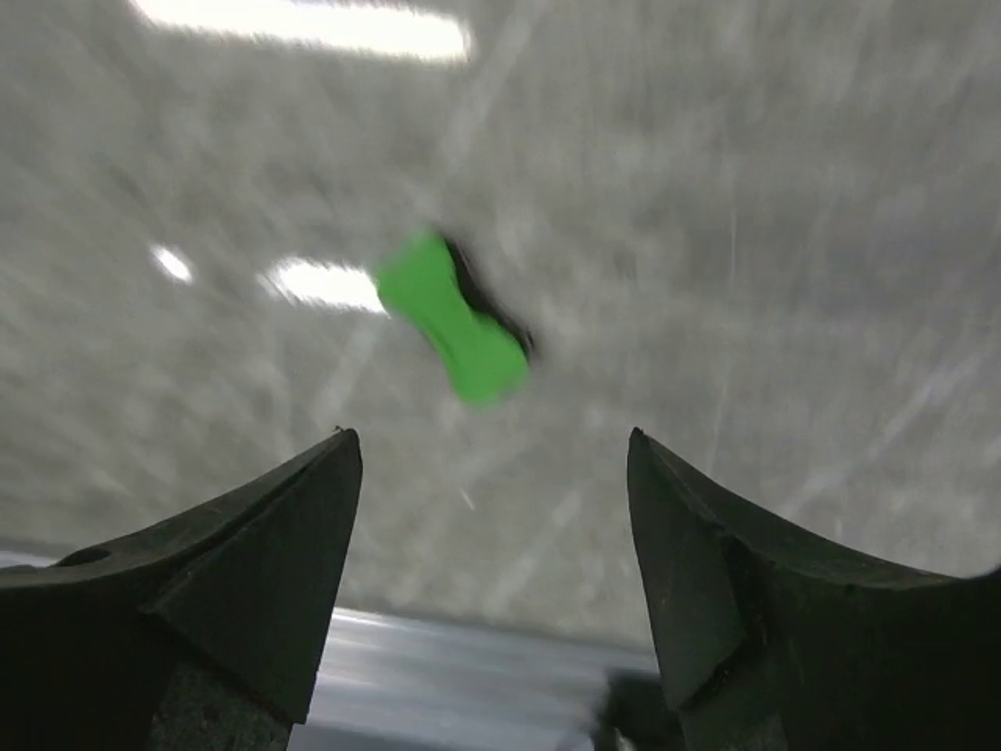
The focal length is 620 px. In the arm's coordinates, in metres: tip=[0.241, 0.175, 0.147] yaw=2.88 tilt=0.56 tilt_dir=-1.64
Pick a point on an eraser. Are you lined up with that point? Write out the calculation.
Eraser: at (454, 321)
Going straight down, the gripper lands at: (541, 319)
Error right in the picture: about -0.034 m
Error up in the picture: about 0.003 m
Picture right, in the arm's axes = (cos(yaw), sin(yaw)) = (cos(2.88), sin(2.88)) = (-0.966, 0.259)
Picture up, in the arm's axes = (-sin(yaw), cos(yaw)) = (-0.259, -0.966)
Move = error right * picture right + error up * picture up = -0.034 * (-0.966, 0.259) + 0.003 * (-0.259, -0.966) = (0.032, -0.012) m
New position = tip + move = (0.241, 0.175) + (0.032, -0.012) = (0.273, 0.163) m
Length of the move = sqrt(0.032^2 + (-0.012)^2) = 0.034 m
Lined up (within 0.02 m)? 0.034 >= 0.02, so no
